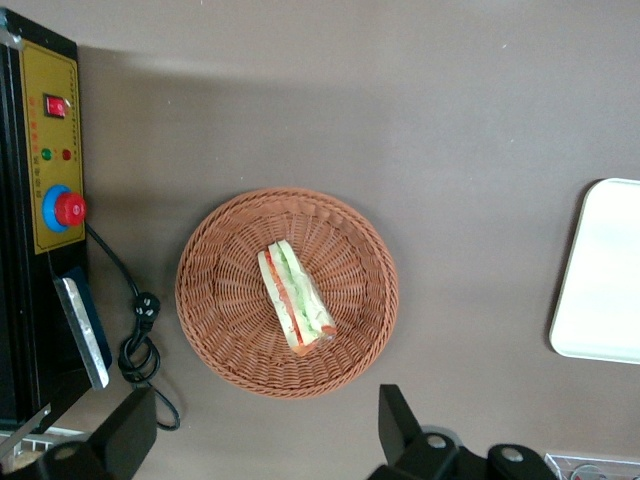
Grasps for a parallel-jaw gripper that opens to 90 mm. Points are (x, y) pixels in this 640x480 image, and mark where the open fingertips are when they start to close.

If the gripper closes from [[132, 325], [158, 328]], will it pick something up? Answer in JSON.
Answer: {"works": true}

